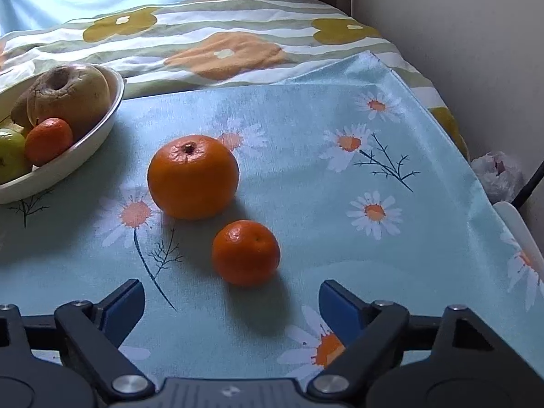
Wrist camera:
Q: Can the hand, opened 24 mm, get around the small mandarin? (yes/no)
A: No
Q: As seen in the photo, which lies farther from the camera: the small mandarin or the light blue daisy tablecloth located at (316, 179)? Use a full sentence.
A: Out of the small mandarin and the light blue daisy tablecloth, the one further from the camera is the light blue daisy tablecloth.
